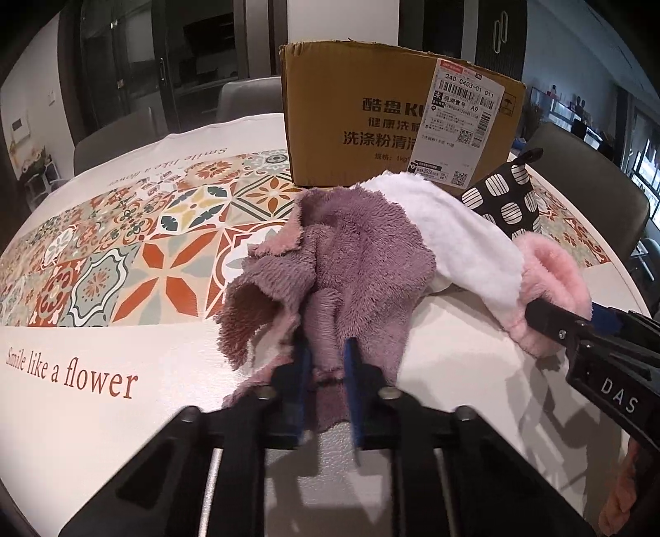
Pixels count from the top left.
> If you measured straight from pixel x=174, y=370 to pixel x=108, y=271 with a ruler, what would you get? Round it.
0.14 m
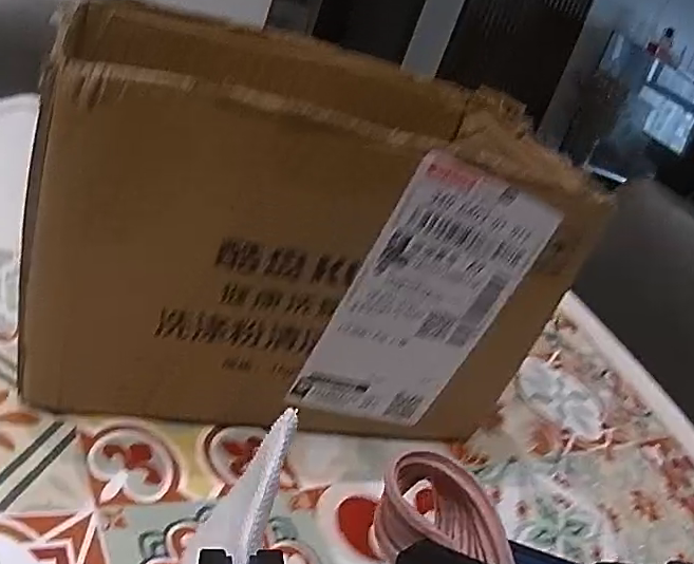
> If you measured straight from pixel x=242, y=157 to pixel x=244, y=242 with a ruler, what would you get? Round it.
0.03 m
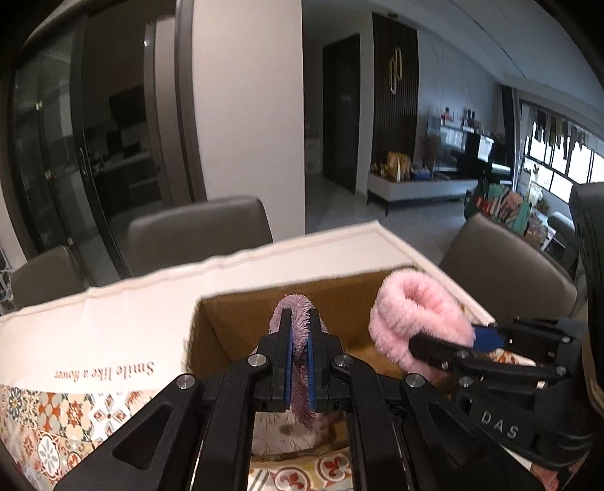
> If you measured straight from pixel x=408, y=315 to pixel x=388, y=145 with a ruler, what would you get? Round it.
2.58 m
